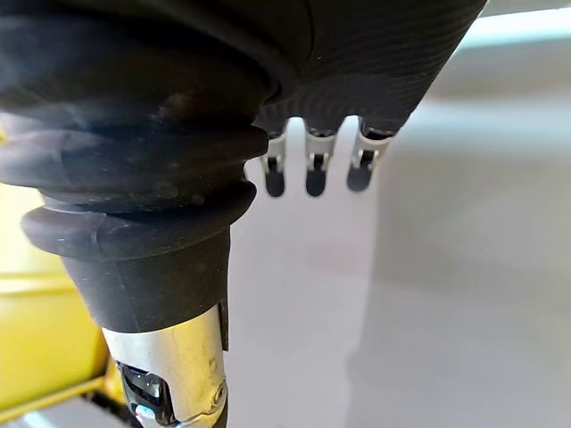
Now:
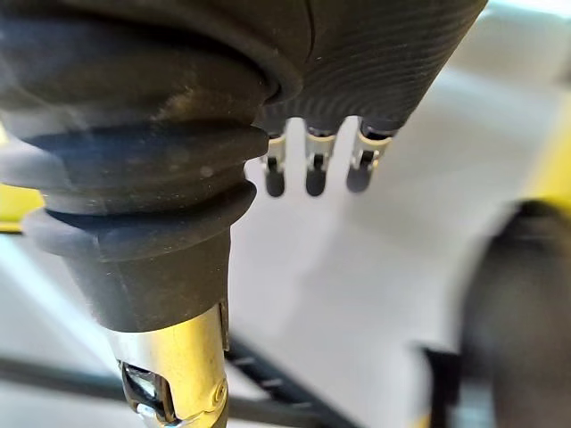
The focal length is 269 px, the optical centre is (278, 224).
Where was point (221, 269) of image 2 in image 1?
on the gripper
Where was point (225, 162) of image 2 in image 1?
on the gripper
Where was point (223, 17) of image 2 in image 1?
on the gripper
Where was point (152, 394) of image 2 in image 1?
on the gripper
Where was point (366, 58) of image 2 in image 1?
on the gripper
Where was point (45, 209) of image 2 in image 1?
on the gripper
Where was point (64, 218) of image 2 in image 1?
on the gripper
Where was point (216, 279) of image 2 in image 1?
on the gripper
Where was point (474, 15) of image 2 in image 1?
on the gripper
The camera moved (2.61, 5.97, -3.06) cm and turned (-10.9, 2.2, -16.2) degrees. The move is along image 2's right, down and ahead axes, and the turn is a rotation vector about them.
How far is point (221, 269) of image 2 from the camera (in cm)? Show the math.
Match in image 1: it moves with the camera, so can't triangulate
Estimated depth ≈ 8.8 cm
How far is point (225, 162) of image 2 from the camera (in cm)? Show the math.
Match in image 1: it moves with the camera, so can't triangulate
Estimated depth ≈ 6.5 cm
